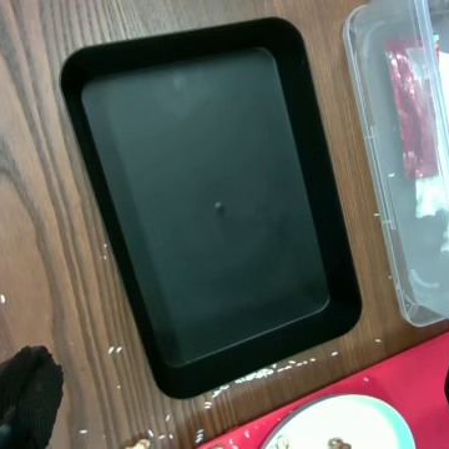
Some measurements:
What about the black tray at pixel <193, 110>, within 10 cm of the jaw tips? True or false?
False

